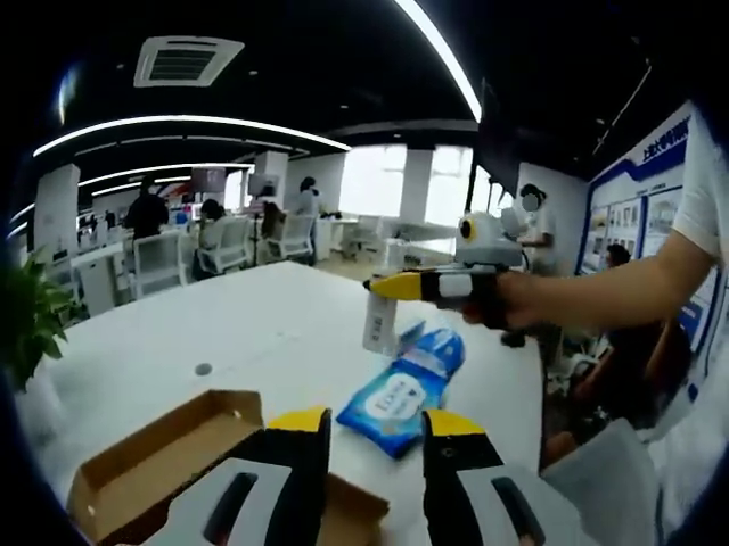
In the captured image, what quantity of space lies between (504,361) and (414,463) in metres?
0.384

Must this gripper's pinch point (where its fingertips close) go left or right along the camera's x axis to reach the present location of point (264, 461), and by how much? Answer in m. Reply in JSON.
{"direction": "left", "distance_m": 0.034}

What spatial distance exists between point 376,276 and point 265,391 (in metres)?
0.300

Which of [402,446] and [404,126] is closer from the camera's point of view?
[402,446]

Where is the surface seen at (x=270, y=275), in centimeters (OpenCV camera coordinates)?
(-45.1, -10.0, 95.7)

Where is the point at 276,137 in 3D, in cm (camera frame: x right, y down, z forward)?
(-217.4, -353.1, 403.2)

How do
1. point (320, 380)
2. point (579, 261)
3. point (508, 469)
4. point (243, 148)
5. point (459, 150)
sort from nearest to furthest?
point (508, 469), point (320, 380), point (579, 261), point (459, 150), point (243, 148)

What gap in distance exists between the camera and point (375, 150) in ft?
14.815

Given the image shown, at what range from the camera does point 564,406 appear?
0.737 metres

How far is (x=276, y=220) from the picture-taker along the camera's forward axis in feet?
9.017

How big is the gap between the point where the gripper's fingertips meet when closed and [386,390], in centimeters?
26.3

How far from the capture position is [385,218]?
462.6 cm

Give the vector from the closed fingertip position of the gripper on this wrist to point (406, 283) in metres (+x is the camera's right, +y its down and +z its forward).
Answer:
(0.030, -0.065, 0.098)

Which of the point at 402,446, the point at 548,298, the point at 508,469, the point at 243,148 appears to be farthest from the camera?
the point at 243,148

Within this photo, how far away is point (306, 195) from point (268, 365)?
10.694 feet

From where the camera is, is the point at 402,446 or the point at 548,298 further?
the point at 402,446

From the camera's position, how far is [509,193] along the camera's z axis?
94.8cm

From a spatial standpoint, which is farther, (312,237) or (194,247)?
(312,237)

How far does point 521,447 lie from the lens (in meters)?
0.292

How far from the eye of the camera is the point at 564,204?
9.597 feet

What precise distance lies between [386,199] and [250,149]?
12.254 feet

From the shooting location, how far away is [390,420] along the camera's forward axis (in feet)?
1.025

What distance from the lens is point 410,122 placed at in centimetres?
315.5

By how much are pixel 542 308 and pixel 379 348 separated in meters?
0.200

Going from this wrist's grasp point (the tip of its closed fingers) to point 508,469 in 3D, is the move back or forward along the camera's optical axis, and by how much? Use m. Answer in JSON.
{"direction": "back", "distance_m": 0.071}

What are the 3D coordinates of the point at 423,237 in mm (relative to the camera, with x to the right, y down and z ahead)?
(908, -1208, 4517)

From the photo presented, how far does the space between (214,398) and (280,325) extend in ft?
1.033
